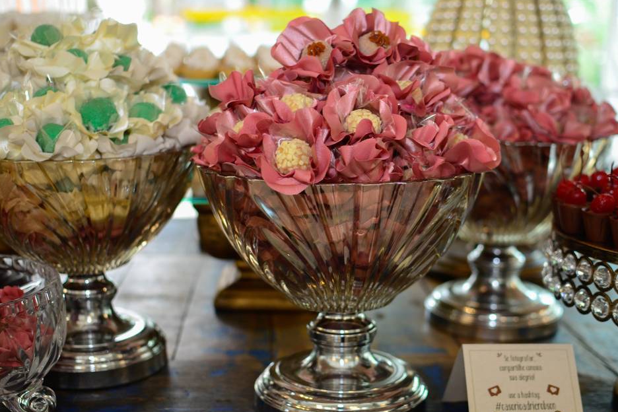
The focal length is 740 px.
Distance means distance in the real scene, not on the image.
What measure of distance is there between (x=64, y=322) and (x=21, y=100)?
0.22 m

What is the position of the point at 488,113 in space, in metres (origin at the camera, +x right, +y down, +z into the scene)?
(0.22, -0.11, 0.88)

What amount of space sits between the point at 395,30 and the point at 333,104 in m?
0.13

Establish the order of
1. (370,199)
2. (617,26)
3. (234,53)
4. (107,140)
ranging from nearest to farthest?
(370,199) → (107,140) → (234,53) → (617,26)

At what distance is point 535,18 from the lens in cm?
117

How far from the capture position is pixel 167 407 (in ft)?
2.30

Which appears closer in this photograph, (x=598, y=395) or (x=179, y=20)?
(x=598, y=395)

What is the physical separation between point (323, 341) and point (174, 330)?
0.27 metres

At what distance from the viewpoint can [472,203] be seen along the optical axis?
0.66 meters

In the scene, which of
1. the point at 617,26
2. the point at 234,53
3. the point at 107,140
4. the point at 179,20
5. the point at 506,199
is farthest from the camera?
the point at 179,20

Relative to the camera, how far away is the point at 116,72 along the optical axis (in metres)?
0.73

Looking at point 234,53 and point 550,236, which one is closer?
point 550,236

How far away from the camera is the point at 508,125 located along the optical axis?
0.86 metres

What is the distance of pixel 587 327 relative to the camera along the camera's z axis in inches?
36.3

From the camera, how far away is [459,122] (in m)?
0.66

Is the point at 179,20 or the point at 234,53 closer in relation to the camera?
the point at 234,53

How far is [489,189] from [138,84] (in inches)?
16.5

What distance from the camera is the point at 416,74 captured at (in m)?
0.66

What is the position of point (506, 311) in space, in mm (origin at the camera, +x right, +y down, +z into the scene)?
(251, 134, 934)

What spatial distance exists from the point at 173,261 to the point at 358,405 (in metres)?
0.60

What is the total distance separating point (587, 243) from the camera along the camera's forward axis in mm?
645

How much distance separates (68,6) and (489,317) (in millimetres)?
1753

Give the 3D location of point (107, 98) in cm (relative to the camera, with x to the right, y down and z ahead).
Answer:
(-19, -10, 71)
